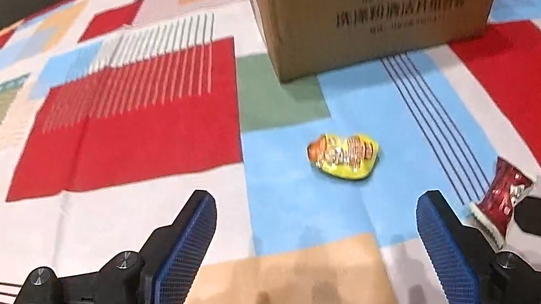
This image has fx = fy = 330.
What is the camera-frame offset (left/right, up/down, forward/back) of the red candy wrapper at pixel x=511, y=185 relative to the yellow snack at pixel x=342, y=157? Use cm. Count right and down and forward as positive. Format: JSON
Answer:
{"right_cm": 10.8, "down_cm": 1.8, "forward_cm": -3.1}
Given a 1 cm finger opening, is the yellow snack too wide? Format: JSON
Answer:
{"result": true}
